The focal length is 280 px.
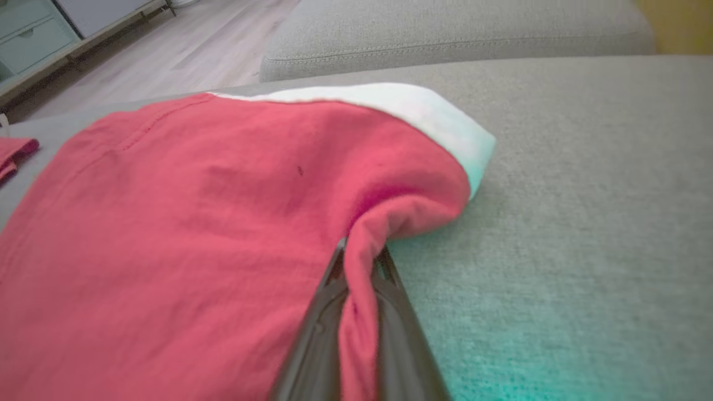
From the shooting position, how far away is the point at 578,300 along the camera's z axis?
0.281 feet

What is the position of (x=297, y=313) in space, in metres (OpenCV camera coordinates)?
(-0.017, 0.026, 0.080)

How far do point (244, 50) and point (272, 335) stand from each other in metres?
1.706

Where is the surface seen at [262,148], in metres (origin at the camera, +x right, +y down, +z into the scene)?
(-0.038, -0.029, 0.109)

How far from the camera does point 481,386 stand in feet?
0.248

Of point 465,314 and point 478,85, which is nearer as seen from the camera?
point 465,314

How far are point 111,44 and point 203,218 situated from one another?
3004mm

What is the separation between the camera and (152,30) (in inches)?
80.48

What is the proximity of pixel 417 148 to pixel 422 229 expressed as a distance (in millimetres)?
29

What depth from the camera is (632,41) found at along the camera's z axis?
31.1 centimetres

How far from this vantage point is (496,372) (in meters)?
0.077

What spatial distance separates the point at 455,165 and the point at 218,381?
9.8cm

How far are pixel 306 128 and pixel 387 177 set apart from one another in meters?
0.039

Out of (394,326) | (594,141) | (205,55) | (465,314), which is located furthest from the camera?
(205,55)

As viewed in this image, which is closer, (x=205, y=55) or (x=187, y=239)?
(x=187, y=239)

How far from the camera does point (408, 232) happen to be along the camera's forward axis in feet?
0.316

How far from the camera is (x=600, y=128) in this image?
0.136m

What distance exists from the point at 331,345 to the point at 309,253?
0.128 feet

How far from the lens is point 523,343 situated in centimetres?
8.1

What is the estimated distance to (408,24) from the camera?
353 millimetres

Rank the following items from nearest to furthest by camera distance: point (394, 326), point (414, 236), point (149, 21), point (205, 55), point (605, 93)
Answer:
point (394, 326) < point (414, 236) < point (605, 93) < point (205, 55) < point (149, 21)

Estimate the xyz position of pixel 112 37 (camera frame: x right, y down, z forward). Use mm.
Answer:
(-1846, -1404, 1971)
